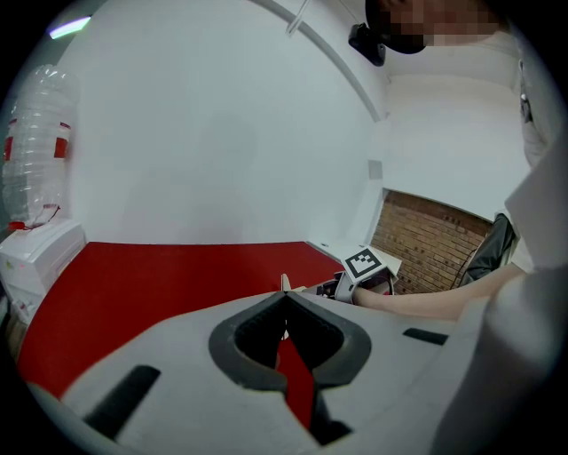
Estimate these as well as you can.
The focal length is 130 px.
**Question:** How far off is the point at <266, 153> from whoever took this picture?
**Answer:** Estimated at 23.2 inches.

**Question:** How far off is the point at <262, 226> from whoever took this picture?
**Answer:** Estimated at 28.2 inches.

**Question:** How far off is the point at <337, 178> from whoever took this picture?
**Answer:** Estimated at 39.1 inches.

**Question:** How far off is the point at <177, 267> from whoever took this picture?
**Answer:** Estimated at 14.5 inches.

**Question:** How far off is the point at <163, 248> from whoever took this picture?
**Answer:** Estimated at 16.5 inches.

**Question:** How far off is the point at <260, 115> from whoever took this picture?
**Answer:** Estimated at 19.6 inches.

